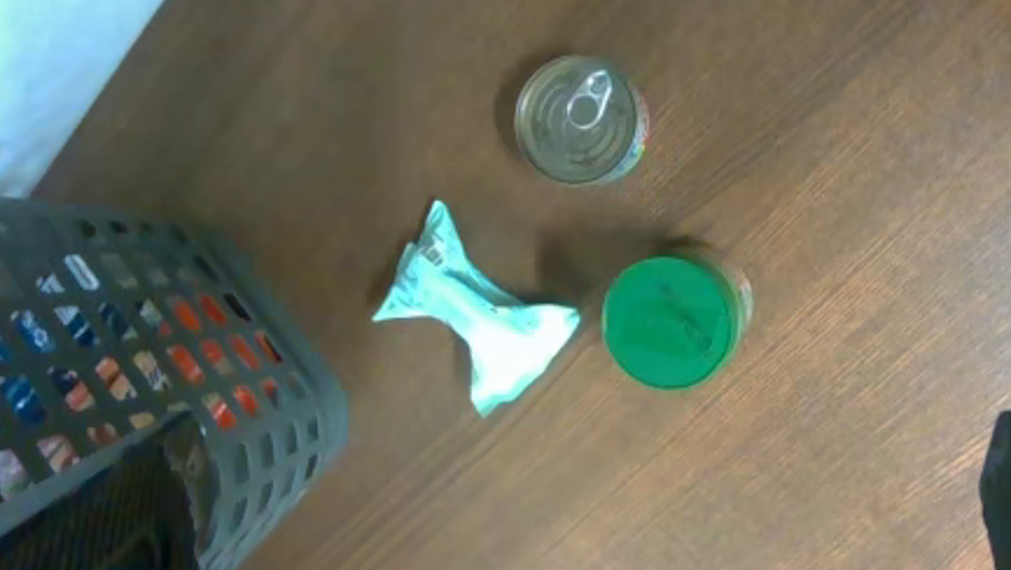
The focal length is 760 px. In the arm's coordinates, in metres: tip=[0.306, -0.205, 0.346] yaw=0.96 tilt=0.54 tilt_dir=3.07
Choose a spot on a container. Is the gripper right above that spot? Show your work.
Container: pixel (580, 106)
Going straight down, the gripper lands at: (789, 252)
Offset right in the picture ≈ -0.117 m
Offset up in the picture ≈ 0.084 m
Picture right, in the arm's axes = (cos(yaw), sin(yaw)) = (cos(0.96), sin(0.96)) = (0.574, 0.819)
Picture up, in the arm's axes = (-sin(yaw), cos(yaw)) = (-0.819, 0.574)
Move = offset right × picture right + offset up × picture up = -0.117 × (0.574, 0.819) + 0.084 × (-0.819, 0.574) = (-0.136, -0.048) m
Goal = tip + move = (0.306, -0.205) + (-0.136, -0.048) = (0.170, -0.253) m
Distance to move = √((-0.136)² + (-0.048)²) = 0.144 m
Lined up (within 0.02 m)? 0.144 ≥ 0.02, so no
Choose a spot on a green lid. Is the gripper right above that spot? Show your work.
Green lid: pixel (668, 302)
Going straight down, the gripper lands at: (789, 252)
Offset right in the picture ≈ -0.052 m
Offset up in the picture ≈ -0.020 m
Picture right, in the arm's axes = (cos(yaw), sin(yaw)) = (cos(0.96), sin(0.96)) = (0.574, 0.819)
Picture up, in the arm's axes = (-sin(yaw), cos(yaw)) = (-0.819, 0.574)
Move = offset right × picture right + offset up × picture up = -0.052 × (0.574, 0.819) + (-0.020) × (-0.819, 0.574) = (-0.013, -0.054) m
Goal = tip + move = (0.306, -0.205) + (-0.013, -0.054) = (0.293, -0.259) m
Distance to move = √((-0.013)² + (-0.054)²) = 0.056 m
Lined up (within 0.02 m)? 0.056 ≥ 0.02, so no
